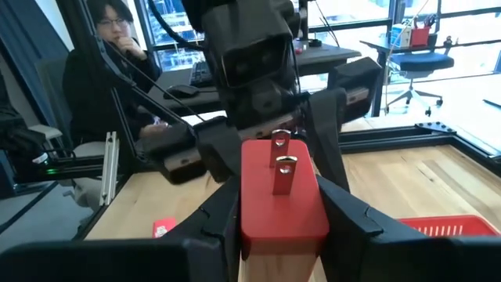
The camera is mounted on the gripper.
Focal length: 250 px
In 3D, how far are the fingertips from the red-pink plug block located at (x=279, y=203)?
About 2.7 centimeters from the red-pink plug block located at (x=279, y=203).

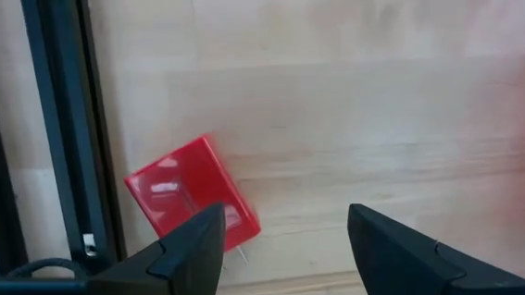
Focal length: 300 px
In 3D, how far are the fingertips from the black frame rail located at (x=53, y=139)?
About 12.8 centimeters from the black frame rail located at (x=53, y=139).

